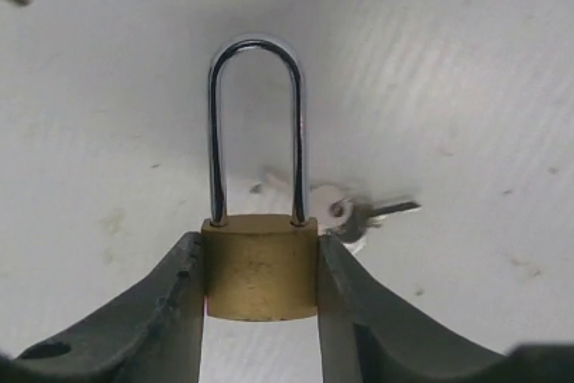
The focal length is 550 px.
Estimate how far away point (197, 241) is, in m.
0.136
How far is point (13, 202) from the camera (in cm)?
19.4
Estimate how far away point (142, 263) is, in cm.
20.2
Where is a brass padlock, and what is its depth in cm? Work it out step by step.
Pixel: (258, 256)
Opposite edges: (211, 181), (306, 175)
Size in pixels = √((306 − 211)² + (181 − 175)²) = 95 px
True size ≈ 2.4 cm
Distance from the camera = focal length × true size ÷ size in pixels = 550 × 2.4 ÷ 95 = 13.9 cm
